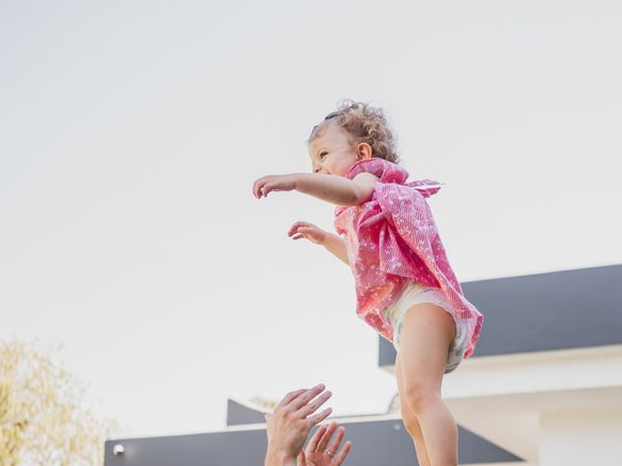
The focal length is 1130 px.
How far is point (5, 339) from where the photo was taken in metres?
21.7

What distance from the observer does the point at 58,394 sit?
21880 millimetres

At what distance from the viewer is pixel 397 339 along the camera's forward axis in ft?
11.5

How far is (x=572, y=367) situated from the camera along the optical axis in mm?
8510

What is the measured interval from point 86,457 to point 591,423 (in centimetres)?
1432

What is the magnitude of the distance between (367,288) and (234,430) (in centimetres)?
973

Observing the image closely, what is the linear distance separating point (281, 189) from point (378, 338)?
5949 millimetres

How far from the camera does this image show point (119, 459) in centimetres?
1397

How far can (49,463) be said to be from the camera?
21140 mm

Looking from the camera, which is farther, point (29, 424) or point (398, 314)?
point (29, 424)

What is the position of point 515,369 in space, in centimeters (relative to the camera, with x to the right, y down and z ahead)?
(157, 104, 867)

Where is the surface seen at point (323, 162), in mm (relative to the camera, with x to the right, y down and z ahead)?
(41, -231, 3735)

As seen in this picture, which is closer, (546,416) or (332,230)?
(332,230)

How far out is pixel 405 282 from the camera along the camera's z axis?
3.54 meters

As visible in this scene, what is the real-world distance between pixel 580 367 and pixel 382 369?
1.51 metres

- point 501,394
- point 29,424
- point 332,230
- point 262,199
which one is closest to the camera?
point 262,199

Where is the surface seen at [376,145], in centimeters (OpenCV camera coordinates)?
(22, -29, 381)

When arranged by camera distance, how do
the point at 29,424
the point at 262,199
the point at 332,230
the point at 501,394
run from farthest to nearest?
1. the point at 29,424
2. the point at 501,394
3. the point at 332,230
4. the point at 262,199

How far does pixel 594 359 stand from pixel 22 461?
567 inches

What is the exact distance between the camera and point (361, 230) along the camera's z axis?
3.58 meters

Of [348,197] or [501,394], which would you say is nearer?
[348,197]

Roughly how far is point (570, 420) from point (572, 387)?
115 cm

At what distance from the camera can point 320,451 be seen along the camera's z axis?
310 cm
